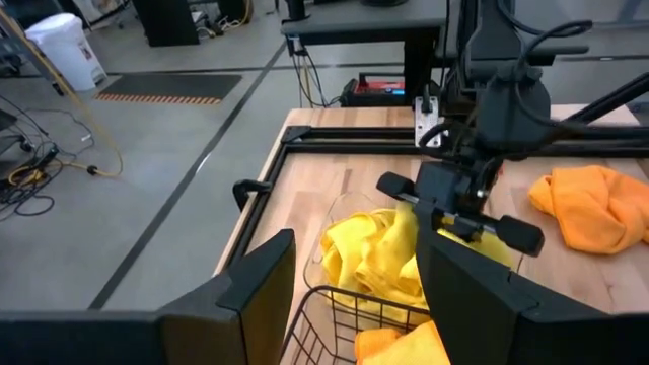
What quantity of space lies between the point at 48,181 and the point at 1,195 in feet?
0.979

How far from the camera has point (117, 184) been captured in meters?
2.202

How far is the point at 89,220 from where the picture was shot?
77.98 inches

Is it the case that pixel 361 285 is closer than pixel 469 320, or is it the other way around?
pixel 469 320

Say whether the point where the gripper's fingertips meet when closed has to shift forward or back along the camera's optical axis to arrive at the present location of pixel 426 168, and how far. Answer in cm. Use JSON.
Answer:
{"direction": "forward", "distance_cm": 24.0}

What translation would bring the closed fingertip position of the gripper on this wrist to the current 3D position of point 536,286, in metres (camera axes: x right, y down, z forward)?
(0.033, 0.002, -0.042)

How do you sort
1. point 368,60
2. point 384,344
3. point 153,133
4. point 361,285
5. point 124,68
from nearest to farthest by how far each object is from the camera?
point 384,344
point 361,285
point 153,133
point 368,60
point 124,68

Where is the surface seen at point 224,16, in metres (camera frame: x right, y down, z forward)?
(-1.341, -2.203, 4.253)

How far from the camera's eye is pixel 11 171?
2.408m

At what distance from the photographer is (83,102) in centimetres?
318.3

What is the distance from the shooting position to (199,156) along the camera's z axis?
90.21 inches

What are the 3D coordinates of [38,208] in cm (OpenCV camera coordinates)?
(-189.6, 14.8, 212.9)

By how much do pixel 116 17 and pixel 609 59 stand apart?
19.479 feet

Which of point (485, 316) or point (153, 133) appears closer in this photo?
point (485, 316)

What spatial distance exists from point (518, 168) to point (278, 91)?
2.455 m

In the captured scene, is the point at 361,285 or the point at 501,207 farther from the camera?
the point at 501,207

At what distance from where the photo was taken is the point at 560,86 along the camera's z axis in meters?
2.303

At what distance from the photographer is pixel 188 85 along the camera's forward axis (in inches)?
124.44

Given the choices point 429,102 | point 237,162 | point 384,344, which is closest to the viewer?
point 384,344

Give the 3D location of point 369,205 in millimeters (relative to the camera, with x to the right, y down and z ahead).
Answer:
(78, 36, 608)

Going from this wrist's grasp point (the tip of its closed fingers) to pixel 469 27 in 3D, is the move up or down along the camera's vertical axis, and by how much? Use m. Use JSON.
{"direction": "up", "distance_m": 0.260}

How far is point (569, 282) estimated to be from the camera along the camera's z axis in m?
0.454

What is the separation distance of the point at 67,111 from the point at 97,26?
2386mm

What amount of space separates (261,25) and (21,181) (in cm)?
299.0

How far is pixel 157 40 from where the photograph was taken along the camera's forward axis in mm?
4038

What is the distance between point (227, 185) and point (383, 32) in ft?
4.737

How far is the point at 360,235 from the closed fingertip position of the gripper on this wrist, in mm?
293
